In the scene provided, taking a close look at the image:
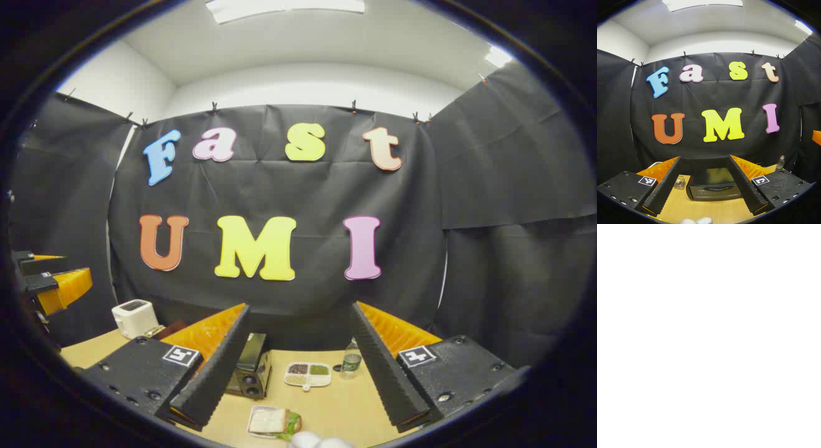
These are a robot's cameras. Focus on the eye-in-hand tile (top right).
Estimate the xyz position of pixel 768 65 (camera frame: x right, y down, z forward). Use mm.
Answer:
(652, -575, 840)

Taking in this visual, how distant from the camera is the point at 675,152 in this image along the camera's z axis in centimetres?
71.7

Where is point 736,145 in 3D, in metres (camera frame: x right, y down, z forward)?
(0.226, 0.300, 0.734)

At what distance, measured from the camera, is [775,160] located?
0.69 metres

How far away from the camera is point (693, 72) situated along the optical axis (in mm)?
855

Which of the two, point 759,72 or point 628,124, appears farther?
point 759,72

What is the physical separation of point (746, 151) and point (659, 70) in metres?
1.20

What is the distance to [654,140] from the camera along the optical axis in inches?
29.06

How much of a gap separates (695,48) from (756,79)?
1.03 metres

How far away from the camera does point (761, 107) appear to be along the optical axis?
79.6 centimetres

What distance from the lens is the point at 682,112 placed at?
0.81 m

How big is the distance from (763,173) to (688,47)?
5.565 ft

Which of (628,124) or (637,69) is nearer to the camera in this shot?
(628,124)

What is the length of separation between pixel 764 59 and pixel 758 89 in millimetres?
478

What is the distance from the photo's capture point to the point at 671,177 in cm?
8.6

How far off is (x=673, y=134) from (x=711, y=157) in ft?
1.24

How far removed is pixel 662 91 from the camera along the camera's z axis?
0.82 meters

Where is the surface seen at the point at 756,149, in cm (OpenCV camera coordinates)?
(40.4, 35.8, 72.0)

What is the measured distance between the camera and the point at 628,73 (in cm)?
71.0

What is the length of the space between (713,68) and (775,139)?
3.117ft
